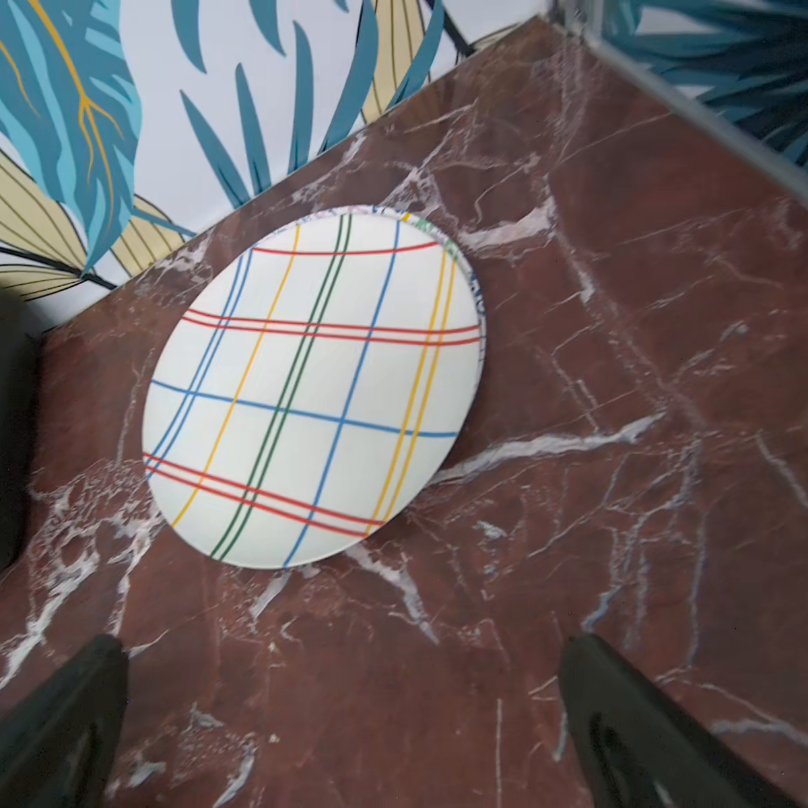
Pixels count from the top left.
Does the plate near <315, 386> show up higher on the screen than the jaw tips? Yes.
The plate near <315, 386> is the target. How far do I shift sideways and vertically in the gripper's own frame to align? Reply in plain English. It's 0.8 inches to the left and 1.8 inches down.
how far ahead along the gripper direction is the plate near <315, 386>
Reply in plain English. Something like 8.8 inches.
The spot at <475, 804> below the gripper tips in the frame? Yes.
